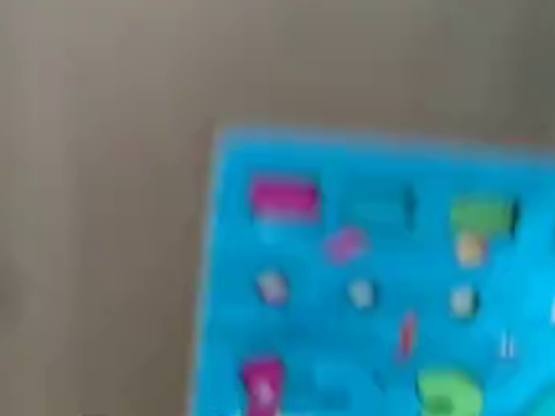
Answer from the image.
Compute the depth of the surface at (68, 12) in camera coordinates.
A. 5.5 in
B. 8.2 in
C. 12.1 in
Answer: B
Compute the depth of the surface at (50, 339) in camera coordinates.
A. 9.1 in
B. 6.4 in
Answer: A
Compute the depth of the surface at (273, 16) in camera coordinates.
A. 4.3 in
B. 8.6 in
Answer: B
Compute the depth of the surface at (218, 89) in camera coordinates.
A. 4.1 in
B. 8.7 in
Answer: B
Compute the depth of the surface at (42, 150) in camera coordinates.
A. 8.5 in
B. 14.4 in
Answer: A
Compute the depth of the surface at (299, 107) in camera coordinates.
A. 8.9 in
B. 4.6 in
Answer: A
